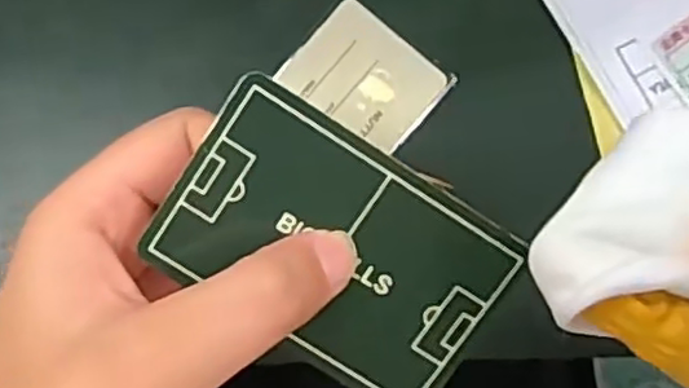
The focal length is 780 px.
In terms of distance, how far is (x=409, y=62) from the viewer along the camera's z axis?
32.9 centimetres

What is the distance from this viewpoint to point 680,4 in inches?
13.53

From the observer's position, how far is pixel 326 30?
0.325 meters

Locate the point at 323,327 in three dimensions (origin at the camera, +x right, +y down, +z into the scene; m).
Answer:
(-0.006, 0.034, 0.198)

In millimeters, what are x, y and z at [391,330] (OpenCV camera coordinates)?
(11, 34, 202)

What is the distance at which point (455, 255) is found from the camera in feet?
0.661

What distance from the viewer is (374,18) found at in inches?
12.91

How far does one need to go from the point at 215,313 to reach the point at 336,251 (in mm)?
36

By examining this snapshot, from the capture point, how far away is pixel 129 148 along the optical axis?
192mm

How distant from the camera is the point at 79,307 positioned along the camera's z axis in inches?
6.83

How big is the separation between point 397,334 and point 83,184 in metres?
0.087

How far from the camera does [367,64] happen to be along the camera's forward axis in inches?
12.87

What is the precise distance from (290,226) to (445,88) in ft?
0.508

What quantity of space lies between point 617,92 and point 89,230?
23.3 centimetres

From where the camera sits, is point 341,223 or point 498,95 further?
point 498,95

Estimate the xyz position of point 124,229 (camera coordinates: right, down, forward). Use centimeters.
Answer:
(-5.5, 0.9, 18.9)

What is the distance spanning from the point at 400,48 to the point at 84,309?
195 millimetres

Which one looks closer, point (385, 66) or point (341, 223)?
point (341, 223)

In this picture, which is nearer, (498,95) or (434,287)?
(434,287)

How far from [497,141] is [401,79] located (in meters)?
0.047

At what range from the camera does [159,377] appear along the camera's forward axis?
161 millimetres
